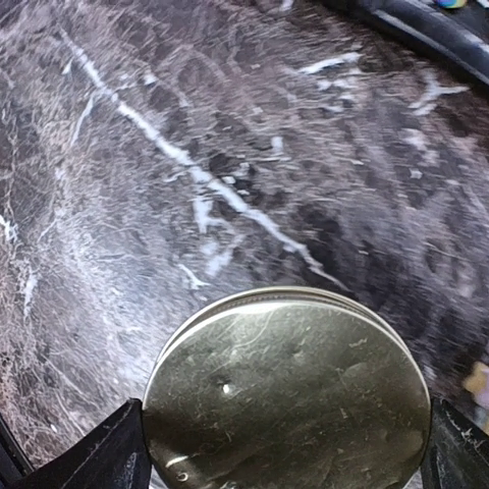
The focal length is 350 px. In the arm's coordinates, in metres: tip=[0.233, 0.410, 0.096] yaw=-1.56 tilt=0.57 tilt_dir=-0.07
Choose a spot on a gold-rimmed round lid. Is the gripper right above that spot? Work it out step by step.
Gold-rimmed round lid: pixel (278, 392)
Where the gripper would land: (285, 422)
Offset right in the picture: about -0.002 m
Offset up in the picture: about 0.013 m
Picture right, in the arm's axes = (cos(yaw), sin(yaw)) = (cos(-1.56), sin(-1.56)) = (0.011, -1.000)
Picture up, in the arm's axes = (-sin(yaw), cos(yaw)) = (1.000, 0.011)
Move = offset right * picture right + offset up * picture up = -0.002 * (0.011, -1.000) + 0.013 * (1.000, 0.011) = (0.013, 0.002) m
Goal = tip + move = (0.233, 0.410) + (0.013, 0.002) = (0.246, 0.412) m
Length of the move = sqrt(0.013^2 + 0.002^2) = 0.013 m
Lined up (within 0.02 m)? 0.013 < 0.02, so yes
